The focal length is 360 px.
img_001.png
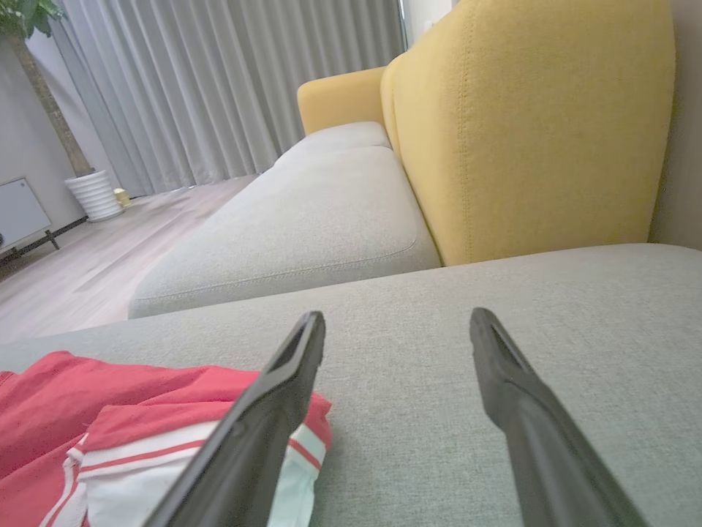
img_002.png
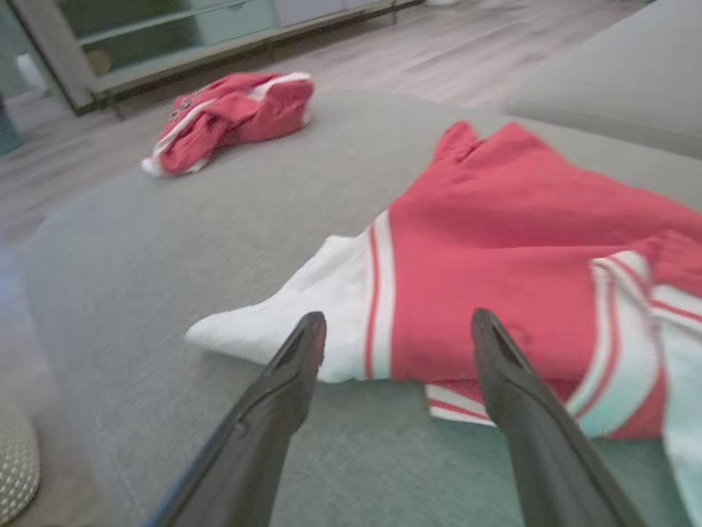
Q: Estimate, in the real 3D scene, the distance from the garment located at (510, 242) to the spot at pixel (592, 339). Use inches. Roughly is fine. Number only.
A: 3
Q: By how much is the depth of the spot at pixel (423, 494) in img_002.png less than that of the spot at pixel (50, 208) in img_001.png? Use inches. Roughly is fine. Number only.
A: 115
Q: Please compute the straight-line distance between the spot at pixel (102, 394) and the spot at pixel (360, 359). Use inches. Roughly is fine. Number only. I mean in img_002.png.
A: 7
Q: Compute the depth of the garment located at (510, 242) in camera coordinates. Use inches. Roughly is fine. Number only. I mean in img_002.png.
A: 7
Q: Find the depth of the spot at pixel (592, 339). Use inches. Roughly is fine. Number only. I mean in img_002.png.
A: 5
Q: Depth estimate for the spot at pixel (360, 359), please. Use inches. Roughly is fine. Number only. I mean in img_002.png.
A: 6
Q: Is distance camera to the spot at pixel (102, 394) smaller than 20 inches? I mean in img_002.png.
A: yes
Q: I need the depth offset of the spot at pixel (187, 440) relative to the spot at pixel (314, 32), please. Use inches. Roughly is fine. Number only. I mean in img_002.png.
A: -102
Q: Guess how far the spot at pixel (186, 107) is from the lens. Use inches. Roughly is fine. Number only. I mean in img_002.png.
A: 17
